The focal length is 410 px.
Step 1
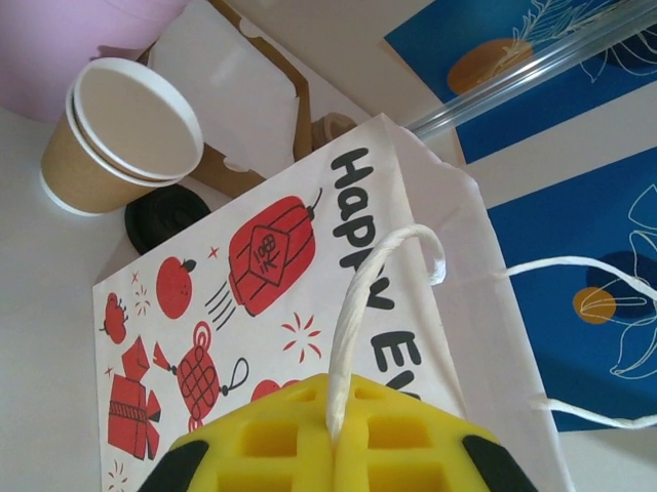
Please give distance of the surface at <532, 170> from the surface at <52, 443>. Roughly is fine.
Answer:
82 centimeters
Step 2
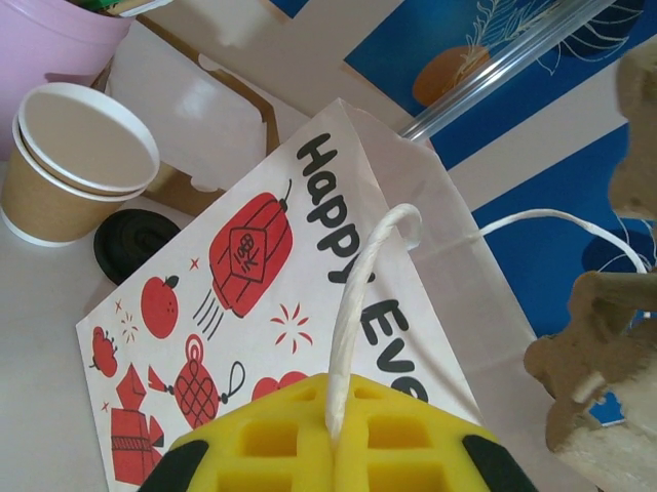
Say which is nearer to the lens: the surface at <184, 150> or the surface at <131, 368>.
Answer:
the surface at <131, 368>
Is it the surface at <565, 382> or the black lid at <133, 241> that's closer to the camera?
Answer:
the surface at <565, 382>
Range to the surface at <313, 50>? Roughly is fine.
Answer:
68 centimeters
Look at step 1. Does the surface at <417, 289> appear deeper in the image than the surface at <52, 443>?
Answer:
no
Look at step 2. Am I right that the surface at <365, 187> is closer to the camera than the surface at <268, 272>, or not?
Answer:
yes
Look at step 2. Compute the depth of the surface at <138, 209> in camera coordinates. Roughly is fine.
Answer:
38 centimeters
